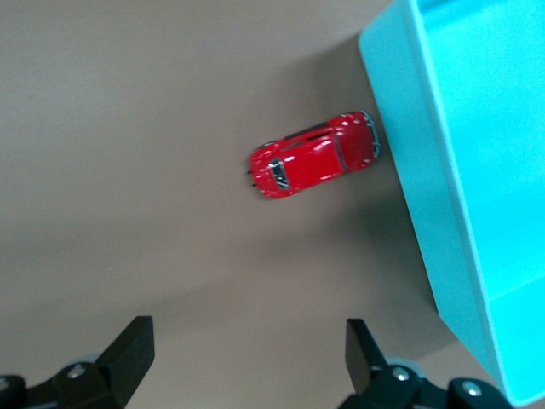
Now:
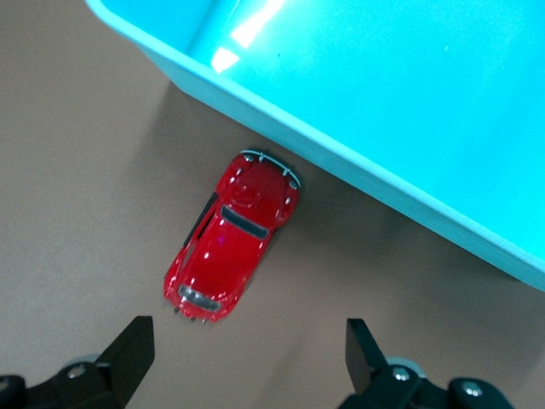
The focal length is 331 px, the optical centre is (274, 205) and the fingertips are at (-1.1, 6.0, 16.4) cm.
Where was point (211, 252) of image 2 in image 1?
[310, 153]
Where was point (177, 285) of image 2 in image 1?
[273, 156]
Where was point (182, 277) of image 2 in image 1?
[282, 154]
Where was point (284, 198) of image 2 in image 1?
[366, 158]
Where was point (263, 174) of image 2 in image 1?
[365, 134]
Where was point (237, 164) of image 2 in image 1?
[356, 116]
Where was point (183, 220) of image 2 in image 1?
[296, 122]
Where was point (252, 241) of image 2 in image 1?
[335, 166]
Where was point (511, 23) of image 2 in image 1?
out of view
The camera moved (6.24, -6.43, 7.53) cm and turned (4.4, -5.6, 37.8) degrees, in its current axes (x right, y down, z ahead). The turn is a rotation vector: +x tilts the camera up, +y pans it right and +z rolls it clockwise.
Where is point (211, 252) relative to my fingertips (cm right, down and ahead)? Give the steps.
In image 1: (310, 153)
Lens distortion: small
Corrected for the turn = (310, 153) rotated by (-4.4, 5.6, -37.8) degrees = (309, 155)
Shift in x = 309 − 211 = 98 px
Pixels from centre = 309 − 274 = 35 px
Depth = (focal length × move right − pixels from centre × move ahead) ÷ shift = (331 × 6.24 − 35 × 7.53) ÷ 98 = (2065.44 − 263.55) ÷ 98 = 1801.89 ÷ 98 = 18.4 cm
Right of the camera = (x − centre x) × depth ÷ focal length = (211 − 274) × 18.4 ÷ 331 = -3.5 cm
Down from the camera = (y − centre y) × depth ÷ focal length = (252 − 205) × 18.4 ÷ 331 = 2.6 cm
From the fingertips = (right, down, depth) − fingertips = (-3.5, 2.6, 18.4) − (-1.1, 6.0, 16.4) = (-2.4, -3.4, 2.0) cm
Between the fingers? no
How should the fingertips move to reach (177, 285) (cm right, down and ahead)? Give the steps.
In image 1: (273, 156)
Lens distortion: small
Corrected for the turn = (273, 156) rotated by (-4.4, 5.6, -37.8) degrees = (281, 180)
Shift in y = 180 − 285 = -105 px
Pixels from centre = 180 − 205 = -25 px
Depth = (focal length × move down − pixels from centre × move ahead) ÷ shift = (331 × (-6.43) − (-25) × 7.53) ÷ (-105) = (-2128.33 − (-188.25)) ÷ (-105) = -1940.08 ÷ (-105) = 18.5 cm
Right of the camera = (x − centre x) × depth ÷ focal length = (177 − 274) × 18.5 ÷ 331 = -5.4 cm
Down from the camera = (y − centre y) × depth ÷ focal length = (285 − 205) × 18.5 ÷ 331 = 4.5 cm
From the fingertips = (right, down, depth) − fingertips = (-5.4, 4.5, 18.5) − (-1.1, 6.0, 16.4) = (-4.3, -1.5, 2.1) cm
Between the fingers? no
